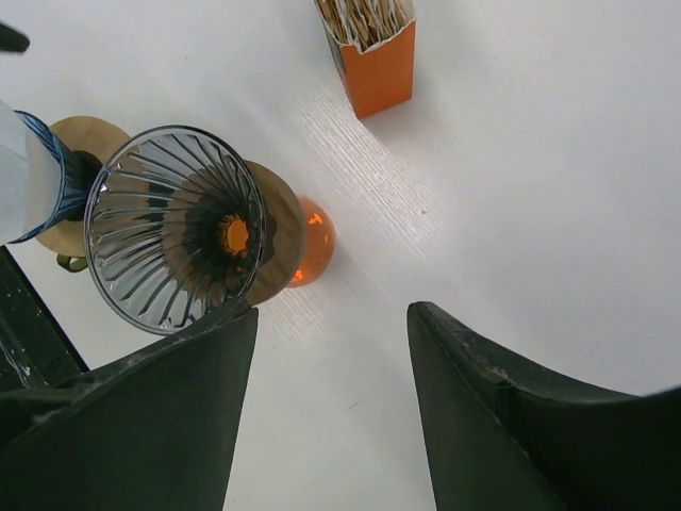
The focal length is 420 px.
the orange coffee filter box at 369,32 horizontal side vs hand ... Right
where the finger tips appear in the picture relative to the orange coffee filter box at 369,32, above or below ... Below
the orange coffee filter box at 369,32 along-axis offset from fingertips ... 21 cm
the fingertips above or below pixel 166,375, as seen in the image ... Above
